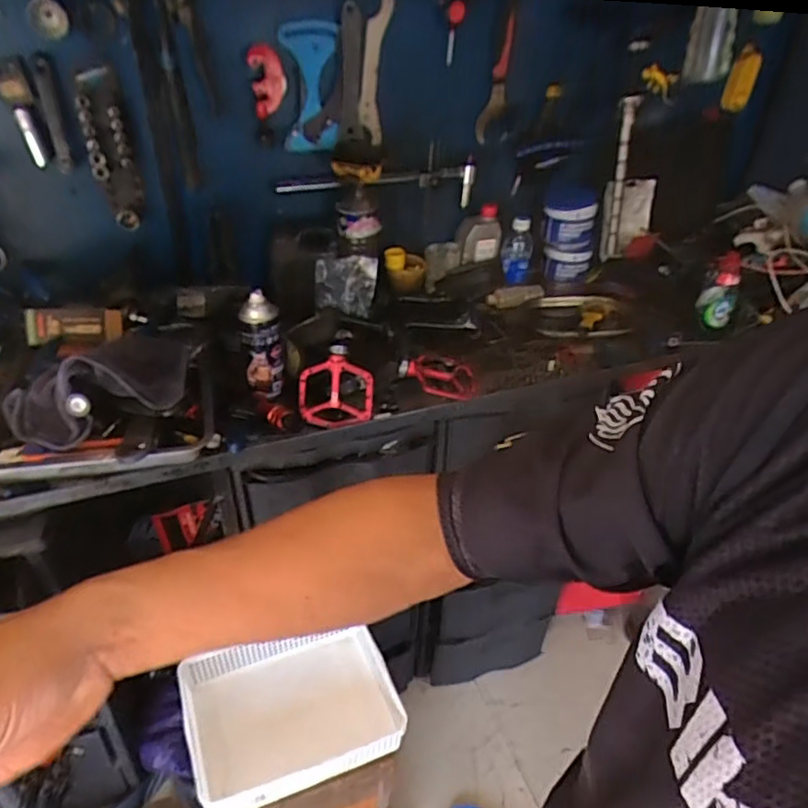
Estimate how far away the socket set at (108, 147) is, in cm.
97.1
